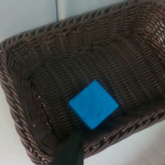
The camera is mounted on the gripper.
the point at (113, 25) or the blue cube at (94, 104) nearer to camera The blue cube at (94, 104).
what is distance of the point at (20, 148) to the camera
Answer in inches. 12.5 inches.
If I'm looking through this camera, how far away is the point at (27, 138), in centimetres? 25.4 centimetres.
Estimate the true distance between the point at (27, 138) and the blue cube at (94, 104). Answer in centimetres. 9.2 centimetres.
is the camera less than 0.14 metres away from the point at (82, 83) Nope.
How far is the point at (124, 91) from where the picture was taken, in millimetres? 343 millimetres.
